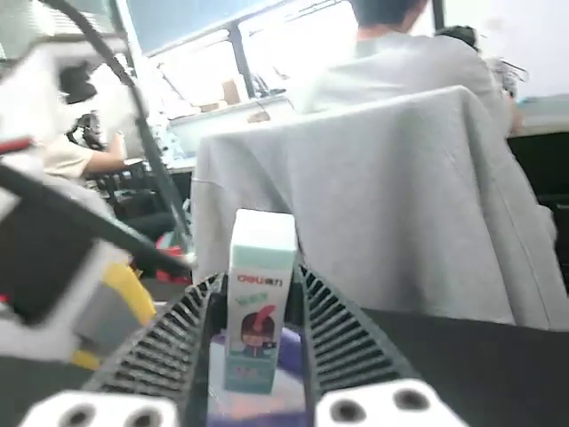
The camera sees the surface at [534, 71] at a depth of 1.69m.
The distance from the camera to the surface at [473, 287] is 0.55m.
Comparing how far the surface at [535, 64] and the surface at [434, 170] are from the camera, the farther is the surface at [535, 64].
The Euclidean distance from the surface at [514, 283] to the surface at [535, 64] measures 1.53m.
The distance from the surface at [434, 170] to the surface at [164, 397] is 0.53m.
